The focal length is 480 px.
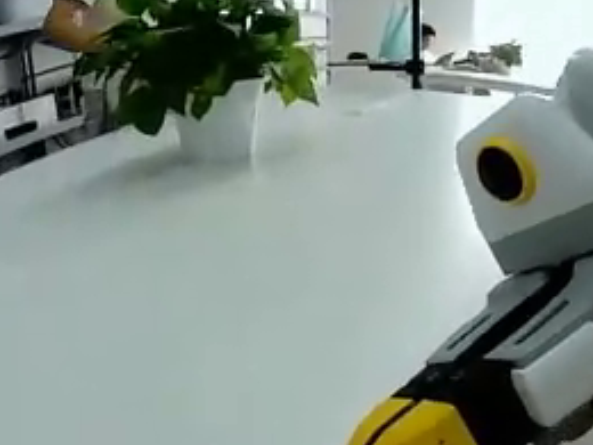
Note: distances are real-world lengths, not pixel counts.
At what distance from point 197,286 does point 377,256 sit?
15.4 cm

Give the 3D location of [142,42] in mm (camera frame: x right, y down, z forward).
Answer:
(-228, -275, 657)

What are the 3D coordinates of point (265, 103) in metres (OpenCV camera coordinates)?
(-0.099, -0.367, 1.453)

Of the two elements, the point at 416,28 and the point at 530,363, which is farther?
the point at 416,28

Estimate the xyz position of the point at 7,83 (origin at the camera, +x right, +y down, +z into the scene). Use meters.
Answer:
(-1.709, -0.928, 2.438)

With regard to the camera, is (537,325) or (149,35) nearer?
(537,325)

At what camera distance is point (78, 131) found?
2.527m

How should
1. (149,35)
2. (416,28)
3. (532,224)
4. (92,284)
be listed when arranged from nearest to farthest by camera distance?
(532,224) < (92,284) < (149,35) < (416,28)

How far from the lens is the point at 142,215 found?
1.865 ft

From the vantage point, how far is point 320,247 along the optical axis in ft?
1.435

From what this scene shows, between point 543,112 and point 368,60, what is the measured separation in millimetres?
1988

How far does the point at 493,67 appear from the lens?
3.934 m

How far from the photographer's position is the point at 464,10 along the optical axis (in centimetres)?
485.8

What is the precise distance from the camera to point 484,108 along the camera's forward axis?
1.351 metres

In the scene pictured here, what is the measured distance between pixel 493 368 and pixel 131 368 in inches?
9.25

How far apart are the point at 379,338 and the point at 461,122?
0.909 metres

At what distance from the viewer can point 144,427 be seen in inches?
9.37

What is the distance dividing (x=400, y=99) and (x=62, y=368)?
53.02 inches

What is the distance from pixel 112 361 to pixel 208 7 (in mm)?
573

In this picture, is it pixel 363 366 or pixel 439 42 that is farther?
pixel 439 42

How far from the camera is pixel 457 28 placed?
16.223 feet

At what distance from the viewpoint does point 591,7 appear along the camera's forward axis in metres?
4.188

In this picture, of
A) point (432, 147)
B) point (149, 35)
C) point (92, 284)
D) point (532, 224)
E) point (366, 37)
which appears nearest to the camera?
point (532, 224)
